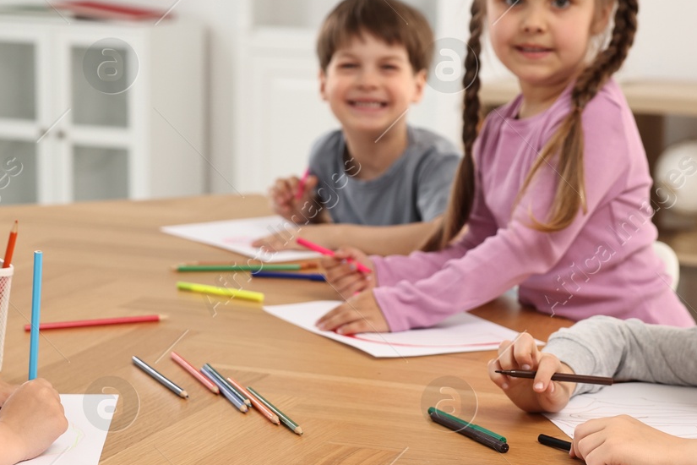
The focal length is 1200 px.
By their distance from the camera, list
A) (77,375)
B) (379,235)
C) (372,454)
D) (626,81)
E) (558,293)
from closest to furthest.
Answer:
(372,454) < (77,375) < (558,293) < (379,235) < (626,81)

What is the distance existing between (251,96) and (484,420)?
320 cm

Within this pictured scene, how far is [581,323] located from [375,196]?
0.93 meters

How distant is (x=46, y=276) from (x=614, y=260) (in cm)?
77

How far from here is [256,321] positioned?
1.47 metres

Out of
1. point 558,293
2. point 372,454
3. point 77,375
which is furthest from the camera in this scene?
point 558,293

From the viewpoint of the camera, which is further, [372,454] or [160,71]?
[160,71]

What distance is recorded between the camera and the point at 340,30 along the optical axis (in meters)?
2.15

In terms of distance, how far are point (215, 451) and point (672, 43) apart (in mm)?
2732

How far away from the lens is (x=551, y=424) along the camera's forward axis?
1.14 meters

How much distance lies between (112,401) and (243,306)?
1.28 feet

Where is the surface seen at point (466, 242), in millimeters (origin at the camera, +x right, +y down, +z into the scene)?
(174, 14, 1783)

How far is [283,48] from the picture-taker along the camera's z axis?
4.15 meters

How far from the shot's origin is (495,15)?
1.67m

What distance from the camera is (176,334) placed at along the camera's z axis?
1.40 meters

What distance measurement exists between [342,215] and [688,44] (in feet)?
5.31

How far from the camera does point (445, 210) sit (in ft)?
6.50

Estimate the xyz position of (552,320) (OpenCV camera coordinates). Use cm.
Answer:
(26, 11, 155)

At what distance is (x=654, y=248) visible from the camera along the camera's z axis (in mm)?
1806

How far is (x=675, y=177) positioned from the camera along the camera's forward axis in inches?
126

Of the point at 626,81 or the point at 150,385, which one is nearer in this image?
the point at 150,385

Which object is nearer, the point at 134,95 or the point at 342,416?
the point at 342,416

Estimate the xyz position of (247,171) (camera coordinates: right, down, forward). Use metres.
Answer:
(-0.36, -0.22, 4.26)
